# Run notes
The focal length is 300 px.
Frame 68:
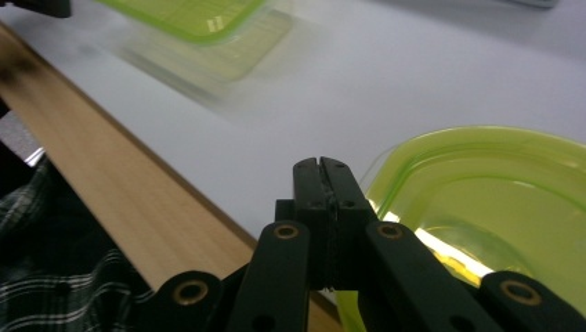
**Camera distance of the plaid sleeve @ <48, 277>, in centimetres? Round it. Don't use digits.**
Twenty-four centimetres

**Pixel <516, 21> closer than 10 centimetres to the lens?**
No

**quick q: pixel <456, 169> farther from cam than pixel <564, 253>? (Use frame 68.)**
Yes

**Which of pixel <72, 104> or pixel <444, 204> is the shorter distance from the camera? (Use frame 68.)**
Pixel <444, 204>

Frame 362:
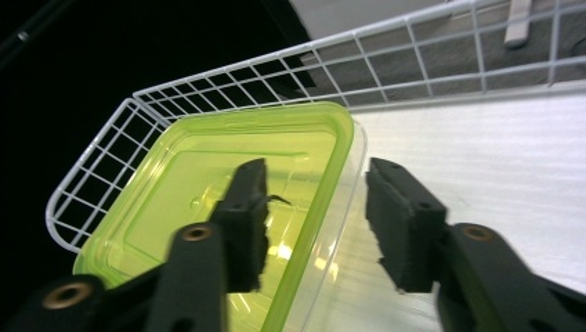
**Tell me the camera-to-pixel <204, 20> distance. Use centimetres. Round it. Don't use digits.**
One hundred twenty centimetres

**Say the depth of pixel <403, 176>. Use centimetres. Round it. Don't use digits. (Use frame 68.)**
Eighteen centimetres

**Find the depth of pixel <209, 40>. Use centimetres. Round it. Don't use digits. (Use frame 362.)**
One hundred twenty-five centimetres

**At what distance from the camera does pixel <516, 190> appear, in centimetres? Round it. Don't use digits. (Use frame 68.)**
Sixteen centimetres

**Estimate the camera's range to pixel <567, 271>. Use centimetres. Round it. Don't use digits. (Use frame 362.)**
Ten centimetres

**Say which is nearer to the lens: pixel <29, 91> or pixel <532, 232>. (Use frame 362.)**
Pixel <532, 232>

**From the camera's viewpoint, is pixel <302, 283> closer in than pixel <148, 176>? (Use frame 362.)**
Yes

